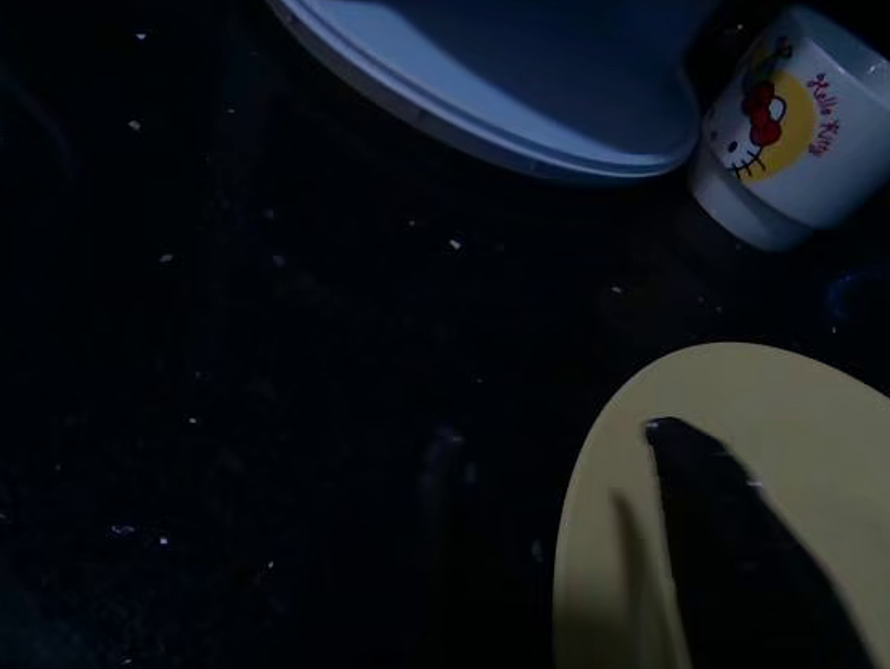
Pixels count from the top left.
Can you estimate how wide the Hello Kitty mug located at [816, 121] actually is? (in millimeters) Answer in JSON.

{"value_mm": 102}

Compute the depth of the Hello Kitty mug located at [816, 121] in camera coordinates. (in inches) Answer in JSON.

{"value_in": 10}

